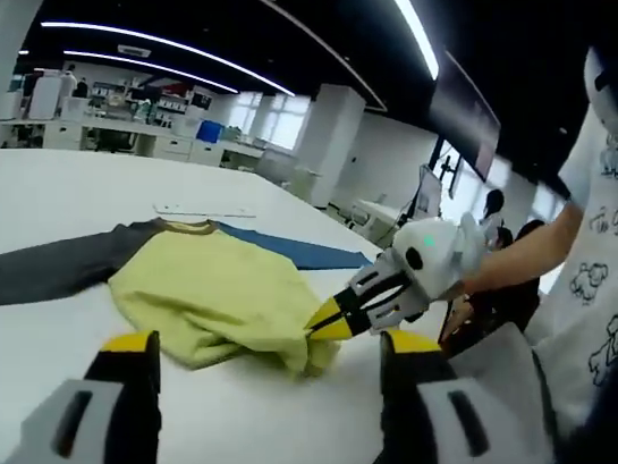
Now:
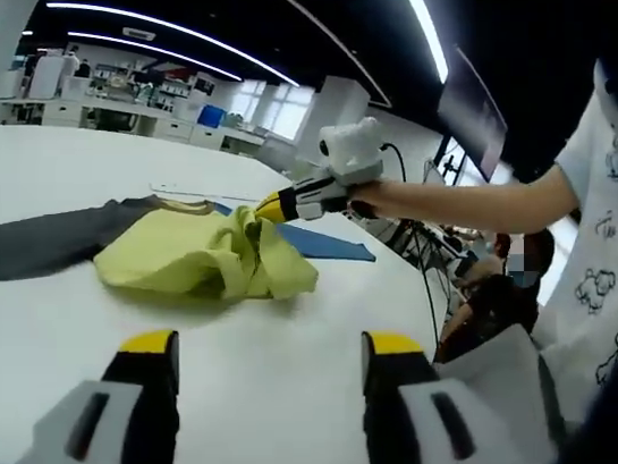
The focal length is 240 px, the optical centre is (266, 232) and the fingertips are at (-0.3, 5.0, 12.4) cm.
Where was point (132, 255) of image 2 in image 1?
[142, 278]
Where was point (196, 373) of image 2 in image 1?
[203, 396]
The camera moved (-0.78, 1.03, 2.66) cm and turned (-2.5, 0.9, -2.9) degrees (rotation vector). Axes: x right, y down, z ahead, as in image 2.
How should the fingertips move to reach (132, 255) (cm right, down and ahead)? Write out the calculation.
Match in image 1: (142, 278)
Lens distortion: too large to triangulate
Depth by eye ≈ 26.4 cm
Right of the camera ≈ -16.8 cm
Down from the camera ≈ 2.9 cm
Offset = (right, down, depth) − fingertips = (-16.8, 2.9, 26.4) − (-0.3, 5.0, 12.4) = (-16.5, -2.1, 14.0) cm
Between the fingers? no
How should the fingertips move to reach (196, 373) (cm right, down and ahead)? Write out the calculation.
Match in image 1: (203, 396)
Lens distortion: too large to triangulate
Depth by eye ≈ 17.7 cm
Right of the camera ≈ -6.1 cm
Down from the camera ≈ 12.3 cm
Offset = (right, down, depth) − fingertips = (-6.1, 12.3, 17.7) − (-0.3, 5.0, 12.4) = (-5.8, 7.3, 5.3) cm
Between the fingers? no
